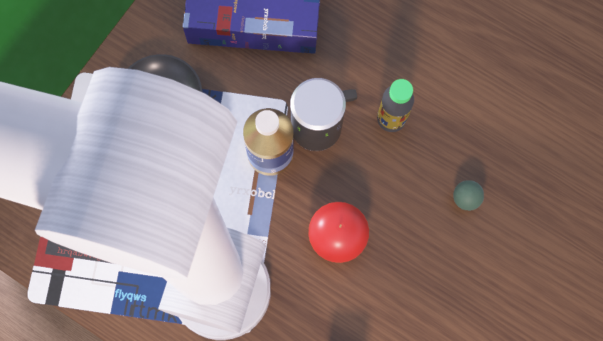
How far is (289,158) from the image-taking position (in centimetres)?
119.1

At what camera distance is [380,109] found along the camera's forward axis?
1202 millimetres

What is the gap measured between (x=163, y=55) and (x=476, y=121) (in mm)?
470

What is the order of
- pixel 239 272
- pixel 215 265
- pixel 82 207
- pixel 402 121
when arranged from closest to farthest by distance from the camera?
pixel 82 207
pixel 215 265
pixel 239 272
pixel 402 121

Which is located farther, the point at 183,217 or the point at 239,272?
the point at 239,272

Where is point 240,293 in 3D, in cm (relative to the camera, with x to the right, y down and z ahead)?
(-7.2, 14.6, 101.6)

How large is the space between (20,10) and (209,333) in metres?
0.704

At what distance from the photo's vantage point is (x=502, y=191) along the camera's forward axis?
122.6cm

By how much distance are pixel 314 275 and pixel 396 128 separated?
243mm

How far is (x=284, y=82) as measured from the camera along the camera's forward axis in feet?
4.156

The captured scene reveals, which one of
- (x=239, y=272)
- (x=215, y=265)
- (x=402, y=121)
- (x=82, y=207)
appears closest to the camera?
(x=82, y=207)

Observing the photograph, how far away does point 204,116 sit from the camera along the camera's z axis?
1.795 ft

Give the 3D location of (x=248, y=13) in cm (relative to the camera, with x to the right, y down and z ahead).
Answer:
(-7.6, -22.7, 122.9)

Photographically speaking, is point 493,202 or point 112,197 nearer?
point 112,197

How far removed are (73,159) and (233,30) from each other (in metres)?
0.714

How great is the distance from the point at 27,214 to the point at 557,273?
75.3 cm

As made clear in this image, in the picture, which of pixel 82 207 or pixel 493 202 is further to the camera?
pixel 493 202

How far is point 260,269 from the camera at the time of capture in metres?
1.159

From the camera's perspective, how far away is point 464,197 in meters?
1.183

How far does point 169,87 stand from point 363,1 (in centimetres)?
81.1

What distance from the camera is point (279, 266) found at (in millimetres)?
1196

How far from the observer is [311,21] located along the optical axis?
4.023 feet

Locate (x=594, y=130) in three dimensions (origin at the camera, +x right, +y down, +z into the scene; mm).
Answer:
(429, -59, 1251)
